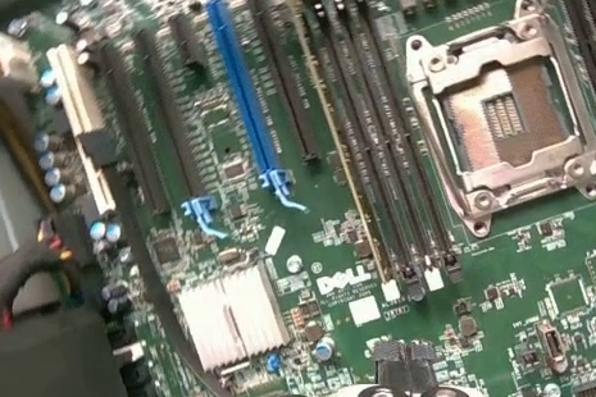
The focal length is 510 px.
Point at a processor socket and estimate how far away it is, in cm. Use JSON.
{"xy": [506, 123], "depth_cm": 24.2}
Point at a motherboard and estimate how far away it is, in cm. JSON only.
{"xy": [390, 129], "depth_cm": 24.5}
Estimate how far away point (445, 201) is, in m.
0.246
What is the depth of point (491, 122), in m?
0.242
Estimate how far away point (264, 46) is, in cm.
24.5
